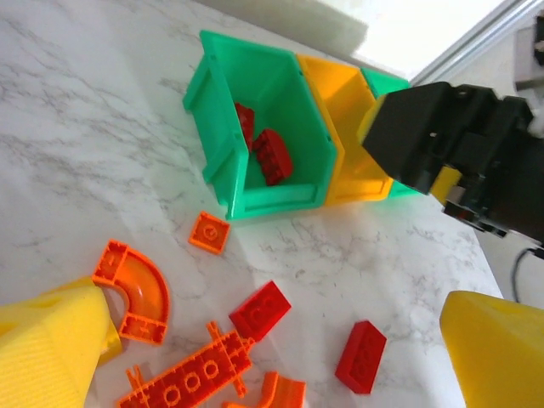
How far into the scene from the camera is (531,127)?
0.576 ft

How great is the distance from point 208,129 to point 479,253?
0.519m

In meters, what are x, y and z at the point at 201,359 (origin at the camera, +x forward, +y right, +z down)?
(0.251, -0.053, 0.119)

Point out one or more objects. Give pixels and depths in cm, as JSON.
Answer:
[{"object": "orange arch", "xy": [136, 293], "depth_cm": 25.3}, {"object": "desk", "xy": [85, 127], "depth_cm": 30.0}, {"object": "loose bricks", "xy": [361, 357], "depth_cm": 32.3}]

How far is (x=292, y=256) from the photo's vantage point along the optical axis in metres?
0.361

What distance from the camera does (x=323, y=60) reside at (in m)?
0.418

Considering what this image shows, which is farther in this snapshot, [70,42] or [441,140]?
[70,42]

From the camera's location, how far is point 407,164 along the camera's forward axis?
188mm

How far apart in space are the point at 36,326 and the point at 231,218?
237 mm

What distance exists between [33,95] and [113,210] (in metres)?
0.124

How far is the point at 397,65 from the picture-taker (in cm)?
71.2

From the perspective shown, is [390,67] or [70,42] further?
[390,67]

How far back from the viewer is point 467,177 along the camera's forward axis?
0.182 m

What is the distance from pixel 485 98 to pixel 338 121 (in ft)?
1.067

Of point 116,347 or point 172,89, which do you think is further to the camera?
point 172,89

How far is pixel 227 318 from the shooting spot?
0.293 metres

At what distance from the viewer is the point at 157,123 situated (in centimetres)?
34.3

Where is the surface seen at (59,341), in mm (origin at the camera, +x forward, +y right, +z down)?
(74, -47, 31)
